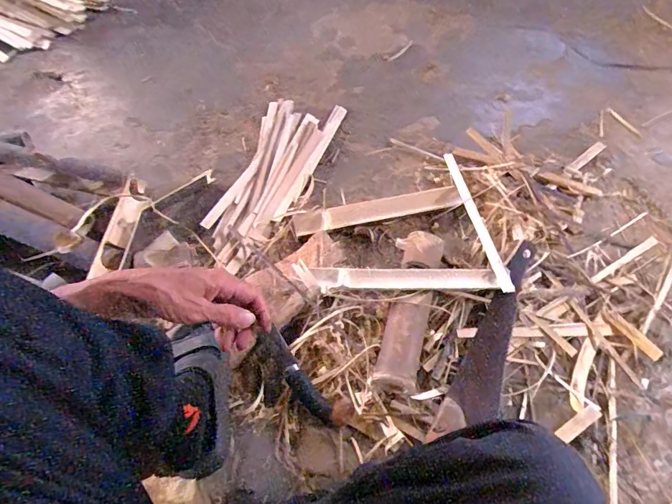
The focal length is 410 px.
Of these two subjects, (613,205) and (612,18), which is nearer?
(613,205)

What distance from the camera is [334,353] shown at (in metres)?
0.742

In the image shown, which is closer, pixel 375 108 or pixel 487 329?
pixel 487 329

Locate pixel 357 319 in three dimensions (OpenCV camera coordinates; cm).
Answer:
(4.1, 12.8, 78.1)

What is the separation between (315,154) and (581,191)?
0.618 meters

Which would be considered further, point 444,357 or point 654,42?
point 654,42

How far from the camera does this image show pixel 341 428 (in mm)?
689

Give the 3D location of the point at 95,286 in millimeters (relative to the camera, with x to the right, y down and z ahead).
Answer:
(-227, 32, 389)

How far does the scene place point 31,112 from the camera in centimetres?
119.0

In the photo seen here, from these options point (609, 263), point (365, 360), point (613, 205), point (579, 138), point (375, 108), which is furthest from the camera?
point (375, 108)

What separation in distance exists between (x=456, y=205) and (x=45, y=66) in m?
1.362

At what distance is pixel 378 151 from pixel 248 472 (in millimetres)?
761

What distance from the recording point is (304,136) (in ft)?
3.433

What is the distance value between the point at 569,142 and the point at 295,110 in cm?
73.7

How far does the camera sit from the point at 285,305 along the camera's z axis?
775 millimetres

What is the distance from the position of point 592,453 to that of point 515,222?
1.420 ft

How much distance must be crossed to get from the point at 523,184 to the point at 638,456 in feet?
1.815

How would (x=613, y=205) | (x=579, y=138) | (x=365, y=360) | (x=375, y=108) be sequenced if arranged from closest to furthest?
(x=365, y=360) < (x=613, y=205) < (x=579, y=138) < (x=375, y=108)

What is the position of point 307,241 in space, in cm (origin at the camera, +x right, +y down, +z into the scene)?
(-5.9, -2.2, 86.3)

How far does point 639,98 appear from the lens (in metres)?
1.146

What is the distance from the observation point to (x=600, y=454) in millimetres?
663

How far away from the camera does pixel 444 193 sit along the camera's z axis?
91.8 cm

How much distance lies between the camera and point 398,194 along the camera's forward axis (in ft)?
3.152
